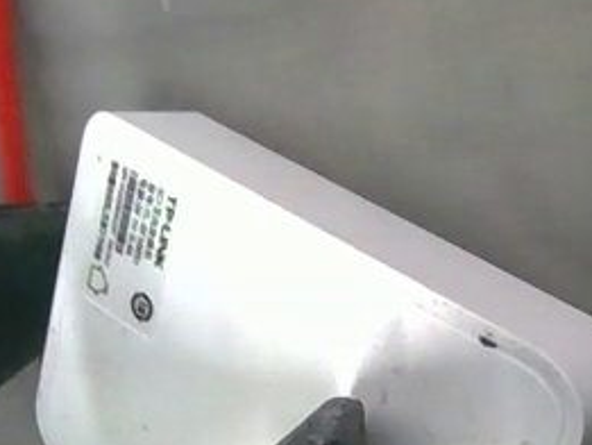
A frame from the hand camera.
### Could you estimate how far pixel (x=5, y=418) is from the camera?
246 mm

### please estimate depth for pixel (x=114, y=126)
184 mm

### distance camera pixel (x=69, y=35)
217 mm

